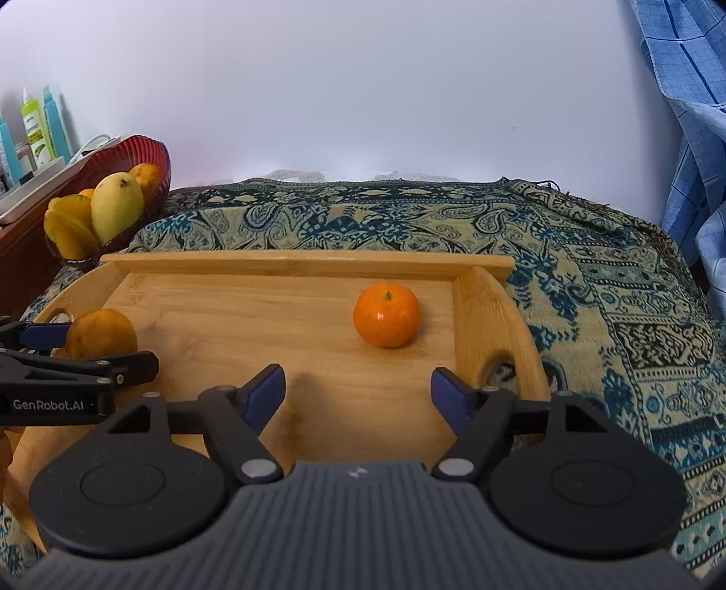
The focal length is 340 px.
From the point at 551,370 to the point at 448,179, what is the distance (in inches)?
14.31

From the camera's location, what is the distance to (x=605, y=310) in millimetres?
207

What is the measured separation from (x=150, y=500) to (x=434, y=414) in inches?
5.43

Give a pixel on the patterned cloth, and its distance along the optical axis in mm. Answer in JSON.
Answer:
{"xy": [590, 290], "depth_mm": 224}

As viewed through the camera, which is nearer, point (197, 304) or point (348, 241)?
point (197, 304)

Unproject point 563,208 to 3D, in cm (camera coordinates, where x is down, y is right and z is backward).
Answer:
(-9.1, 22.9, -32.5)

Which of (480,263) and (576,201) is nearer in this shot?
(480,263)

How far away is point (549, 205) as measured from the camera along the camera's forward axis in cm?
33.9

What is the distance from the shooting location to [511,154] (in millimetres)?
432

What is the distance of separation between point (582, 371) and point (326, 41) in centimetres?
47.9

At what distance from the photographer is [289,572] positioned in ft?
0.107

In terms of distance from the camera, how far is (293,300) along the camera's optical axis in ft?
0.747

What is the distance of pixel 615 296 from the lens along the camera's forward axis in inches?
8.58

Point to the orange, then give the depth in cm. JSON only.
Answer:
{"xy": [101, 333], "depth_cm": 16.1}

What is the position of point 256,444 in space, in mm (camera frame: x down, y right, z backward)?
(33, -22, -65)

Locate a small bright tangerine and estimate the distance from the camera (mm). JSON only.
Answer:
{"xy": [386, 313], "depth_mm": 177}

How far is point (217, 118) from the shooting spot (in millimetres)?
473

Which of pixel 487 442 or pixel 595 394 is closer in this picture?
pixel 487 442

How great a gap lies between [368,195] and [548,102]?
299mm

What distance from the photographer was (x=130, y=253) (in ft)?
0.897
